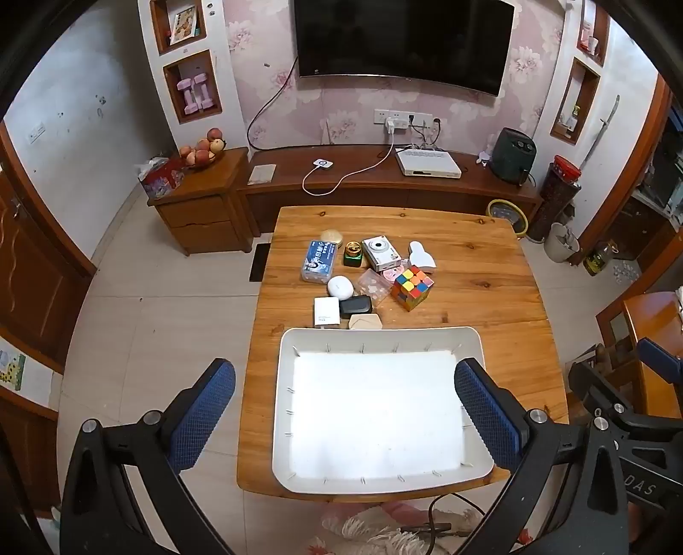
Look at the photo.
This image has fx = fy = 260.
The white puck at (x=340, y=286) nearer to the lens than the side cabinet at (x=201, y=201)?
yes

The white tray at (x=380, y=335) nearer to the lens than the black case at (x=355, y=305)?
yes

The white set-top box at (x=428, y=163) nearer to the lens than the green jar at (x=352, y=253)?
no

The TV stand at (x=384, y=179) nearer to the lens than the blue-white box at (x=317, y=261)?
no

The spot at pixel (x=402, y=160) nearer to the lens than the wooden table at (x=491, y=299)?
no

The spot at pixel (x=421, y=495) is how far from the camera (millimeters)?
305 mm

